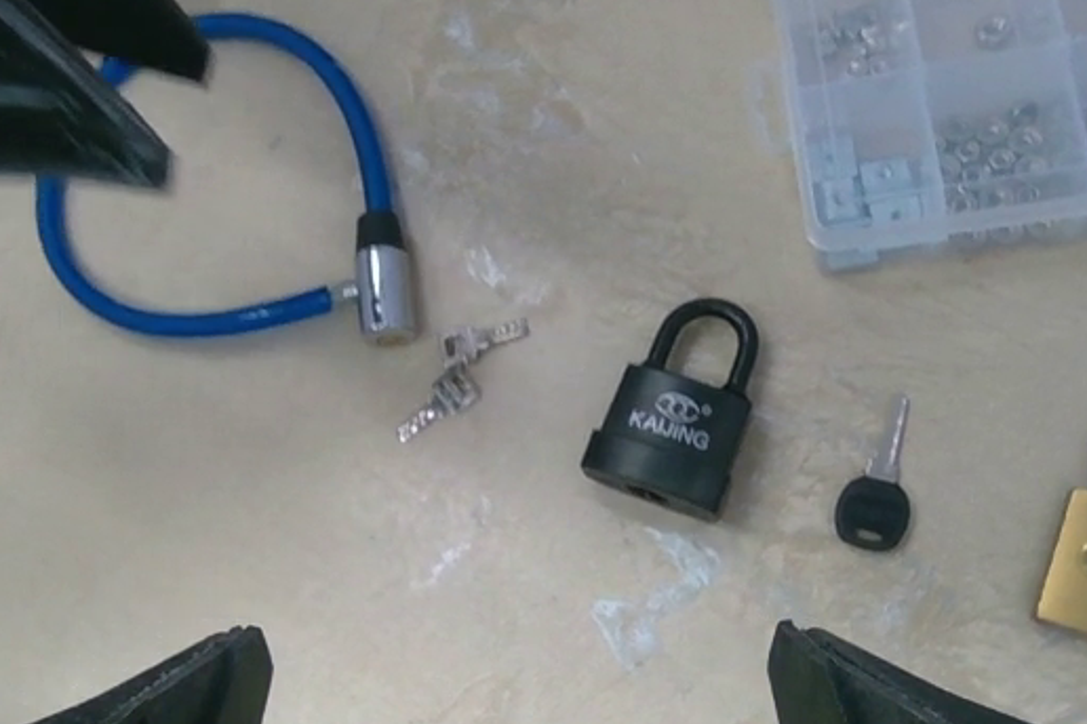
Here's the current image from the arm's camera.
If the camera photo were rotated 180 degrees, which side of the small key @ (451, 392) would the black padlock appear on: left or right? Left.
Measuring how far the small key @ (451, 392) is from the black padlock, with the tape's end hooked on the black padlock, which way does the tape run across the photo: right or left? Left.
